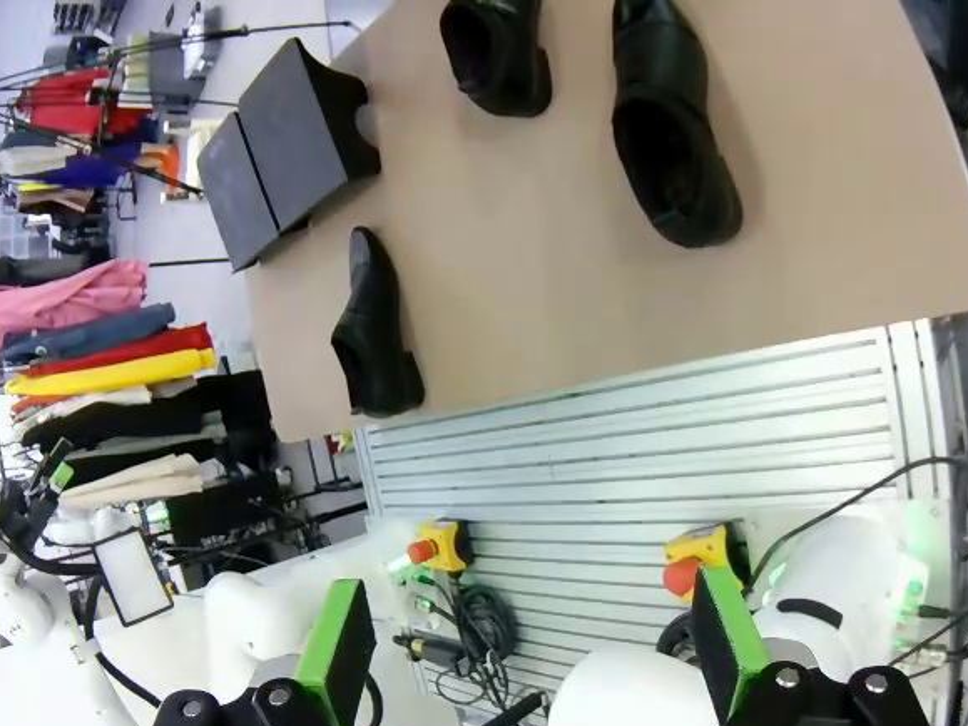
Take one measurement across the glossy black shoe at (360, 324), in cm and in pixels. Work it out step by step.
True size ≈ 8.9 cm
Opposite edges: (334, 331), (398, 316)
Size in the image = sqrt((398 - 334)^2 + (331 - 316)^2) = 66 px
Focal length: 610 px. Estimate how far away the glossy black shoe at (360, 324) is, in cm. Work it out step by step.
Distance = focal length * true size / size in the image = 610 * 8.9 / 66 = 82.3 cm
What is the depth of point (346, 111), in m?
0.763
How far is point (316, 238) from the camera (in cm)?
94.4
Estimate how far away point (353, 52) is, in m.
0.799
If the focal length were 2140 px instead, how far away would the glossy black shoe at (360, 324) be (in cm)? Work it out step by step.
Distance = focal length * true size / size in the image = 2140 * 8.9 / 66 = 288.6 cm
